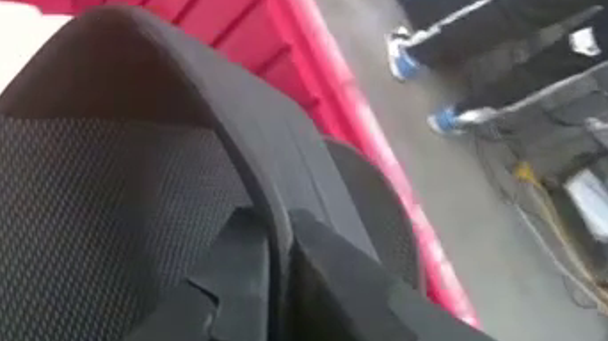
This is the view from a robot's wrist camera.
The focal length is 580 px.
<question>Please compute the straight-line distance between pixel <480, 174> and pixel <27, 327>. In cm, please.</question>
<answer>Just about 266.5 centimetres.</answer>
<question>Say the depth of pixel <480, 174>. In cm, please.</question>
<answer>It's about 265.1 centimetres away.</answer>
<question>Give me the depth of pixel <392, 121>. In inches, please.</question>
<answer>It's 93.7 inches away.</answer>
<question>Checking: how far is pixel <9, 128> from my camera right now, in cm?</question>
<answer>12.6 centimetres from the camera.</answer>
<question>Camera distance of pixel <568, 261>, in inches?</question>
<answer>I'd estimate 109.6 inches.</answer>
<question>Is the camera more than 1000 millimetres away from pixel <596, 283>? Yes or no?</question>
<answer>yes</answer>
